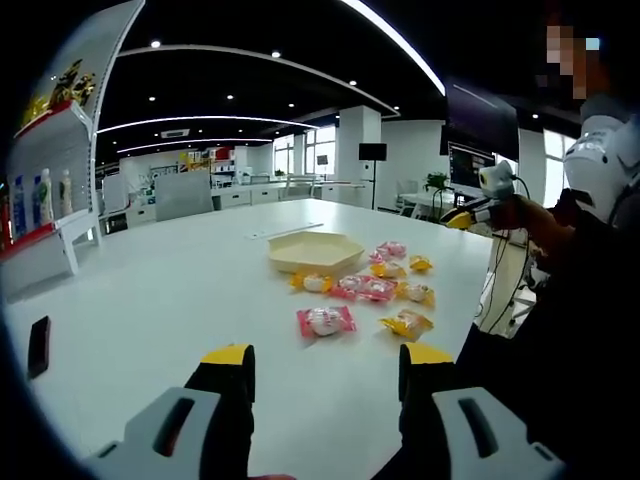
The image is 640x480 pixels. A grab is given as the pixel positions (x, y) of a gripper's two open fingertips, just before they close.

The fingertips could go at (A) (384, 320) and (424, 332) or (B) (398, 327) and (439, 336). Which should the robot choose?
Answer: A

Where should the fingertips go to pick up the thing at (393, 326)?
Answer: [[391, 315], [423, 335]]

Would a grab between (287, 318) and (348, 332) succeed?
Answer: No

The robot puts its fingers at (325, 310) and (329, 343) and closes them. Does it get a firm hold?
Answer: Yes

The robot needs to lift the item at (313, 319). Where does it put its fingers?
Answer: [[313, 307], [321, 348]]

